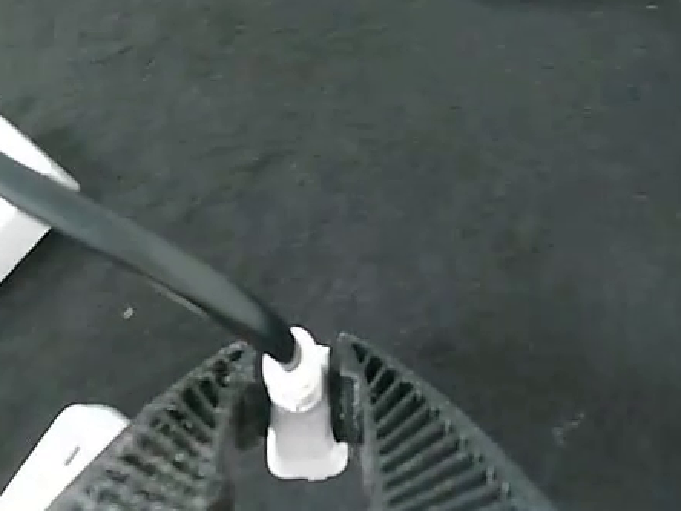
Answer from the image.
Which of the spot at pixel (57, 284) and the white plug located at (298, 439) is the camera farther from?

The spot at pixel (57, 284)

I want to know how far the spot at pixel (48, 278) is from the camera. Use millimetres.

Approximately 191 mm

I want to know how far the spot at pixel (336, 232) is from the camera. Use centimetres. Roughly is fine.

Approximately 19 cm

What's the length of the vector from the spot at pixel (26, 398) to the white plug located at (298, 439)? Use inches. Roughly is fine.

Approximately 4 in

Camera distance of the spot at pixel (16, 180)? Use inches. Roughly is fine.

Approximately 3 in

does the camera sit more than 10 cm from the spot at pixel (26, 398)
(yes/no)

Yes

